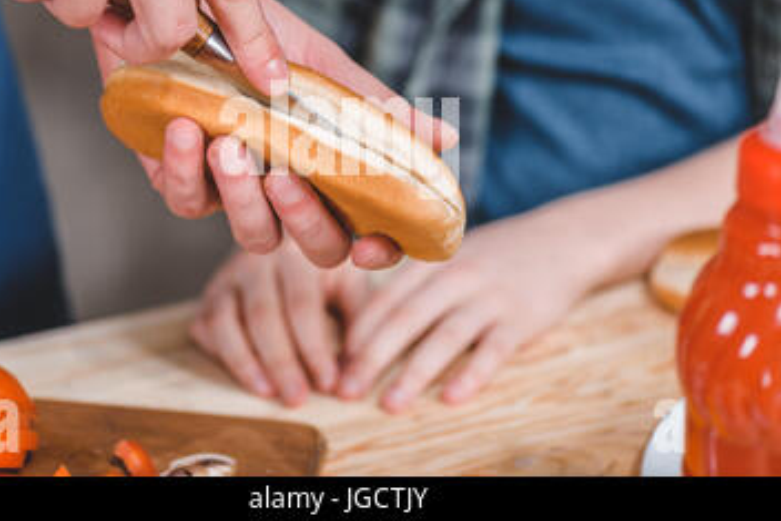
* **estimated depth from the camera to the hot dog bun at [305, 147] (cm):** 64.0
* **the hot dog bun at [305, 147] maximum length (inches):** 6.0
